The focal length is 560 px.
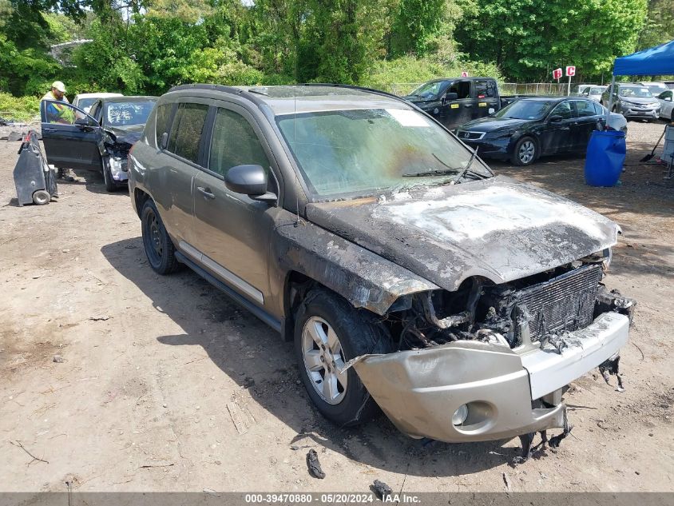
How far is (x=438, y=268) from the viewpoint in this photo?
112 inches

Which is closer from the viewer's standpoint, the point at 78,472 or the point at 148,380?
the point at 78,472

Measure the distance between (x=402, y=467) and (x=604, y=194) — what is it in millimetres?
8223

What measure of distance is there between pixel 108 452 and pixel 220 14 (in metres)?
30.0

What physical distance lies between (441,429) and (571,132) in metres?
12.2

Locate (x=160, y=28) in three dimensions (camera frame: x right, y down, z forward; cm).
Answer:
(-877, -1118, 2777)

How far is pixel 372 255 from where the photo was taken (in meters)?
3.08

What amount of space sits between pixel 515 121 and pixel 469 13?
100ft

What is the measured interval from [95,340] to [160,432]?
1612mm

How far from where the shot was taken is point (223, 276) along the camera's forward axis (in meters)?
4.48

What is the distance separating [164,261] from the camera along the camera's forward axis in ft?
19.2

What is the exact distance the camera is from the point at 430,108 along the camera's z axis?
16.3 metres

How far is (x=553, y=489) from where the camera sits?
294 centimetres

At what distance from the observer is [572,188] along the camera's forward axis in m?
10.3

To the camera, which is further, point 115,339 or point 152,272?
point 152,272

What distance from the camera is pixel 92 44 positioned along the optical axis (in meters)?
27.5

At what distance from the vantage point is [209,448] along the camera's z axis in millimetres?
3318

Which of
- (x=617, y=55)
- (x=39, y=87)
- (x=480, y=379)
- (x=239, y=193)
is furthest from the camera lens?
(x=617, y=55)

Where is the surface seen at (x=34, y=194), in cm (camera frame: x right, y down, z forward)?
(-508, -98, 936)

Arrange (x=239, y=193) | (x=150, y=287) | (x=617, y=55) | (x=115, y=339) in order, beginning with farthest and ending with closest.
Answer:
1. (x=617, y=55)
2. (x=150, y=287)
3. (x=115, y=339)
4. (x=239, y=193)

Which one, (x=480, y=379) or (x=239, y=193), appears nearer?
(x=480, y=379)

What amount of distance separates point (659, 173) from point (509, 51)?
116 ft

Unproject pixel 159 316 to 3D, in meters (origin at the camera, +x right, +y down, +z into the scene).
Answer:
(-1.63, 0.58, 5.12)
